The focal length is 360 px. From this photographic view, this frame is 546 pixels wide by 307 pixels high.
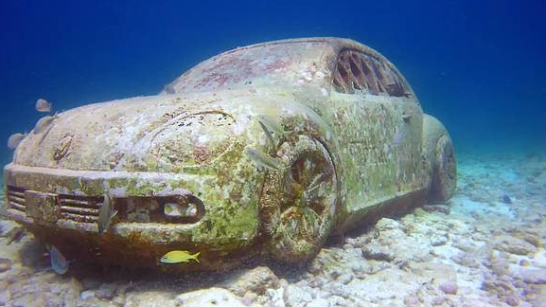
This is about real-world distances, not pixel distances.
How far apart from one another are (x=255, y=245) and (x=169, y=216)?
64 cm

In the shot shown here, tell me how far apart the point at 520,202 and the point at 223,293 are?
18.7 feet

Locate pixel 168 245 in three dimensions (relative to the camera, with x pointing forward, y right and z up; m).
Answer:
(2.23, -0.65, -0.58)

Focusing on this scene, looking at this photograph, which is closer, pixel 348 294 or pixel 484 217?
pixel 348 294

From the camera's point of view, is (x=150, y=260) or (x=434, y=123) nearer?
(x=150, y=260)

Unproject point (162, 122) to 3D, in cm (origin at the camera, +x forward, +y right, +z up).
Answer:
(256, -79, 22)

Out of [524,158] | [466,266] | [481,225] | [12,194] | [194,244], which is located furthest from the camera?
[524,158]

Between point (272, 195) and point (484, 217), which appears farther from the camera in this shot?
point (484, 217)

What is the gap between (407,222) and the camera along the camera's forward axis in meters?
4.53

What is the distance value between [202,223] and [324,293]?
107 centimetres

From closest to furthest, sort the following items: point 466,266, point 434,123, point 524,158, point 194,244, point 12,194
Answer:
point 194,244 → point 12,194 → point 466,266 → point 434,123 → point 524,158

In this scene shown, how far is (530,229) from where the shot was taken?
423 cm

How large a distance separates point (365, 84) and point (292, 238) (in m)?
2.73

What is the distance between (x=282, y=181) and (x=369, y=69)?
9.70 ft

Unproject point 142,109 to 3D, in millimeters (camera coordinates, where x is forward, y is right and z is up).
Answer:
(2746, -1000, 337)

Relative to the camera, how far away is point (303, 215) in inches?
108

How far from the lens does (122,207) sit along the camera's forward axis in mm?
2249

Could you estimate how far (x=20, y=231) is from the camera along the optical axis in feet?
12.1

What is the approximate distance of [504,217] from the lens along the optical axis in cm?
500

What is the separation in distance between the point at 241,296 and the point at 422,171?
3.60 metres

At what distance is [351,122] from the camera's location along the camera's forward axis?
3.74m

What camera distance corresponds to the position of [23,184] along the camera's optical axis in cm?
257

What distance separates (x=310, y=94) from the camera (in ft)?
11.3
